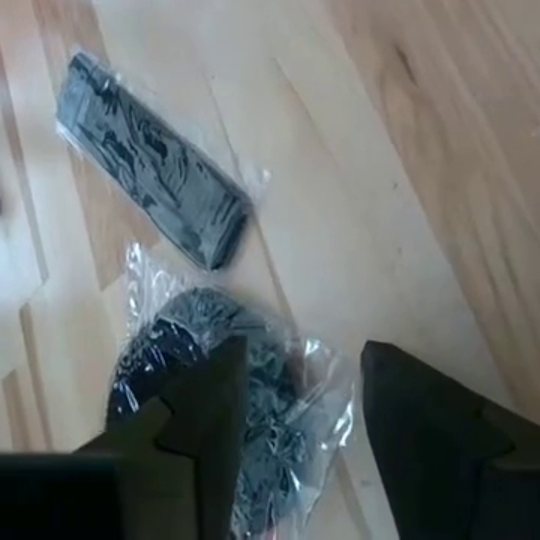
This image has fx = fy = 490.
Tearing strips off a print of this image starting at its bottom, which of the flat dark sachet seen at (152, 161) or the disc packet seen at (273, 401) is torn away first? the disc packet
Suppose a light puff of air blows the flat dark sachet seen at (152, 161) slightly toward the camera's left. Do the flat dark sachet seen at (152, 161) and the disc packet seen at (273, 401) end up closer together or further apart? further apart
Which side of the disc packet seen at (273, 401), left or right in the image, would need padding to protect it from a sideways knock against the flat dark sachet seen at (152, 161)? left
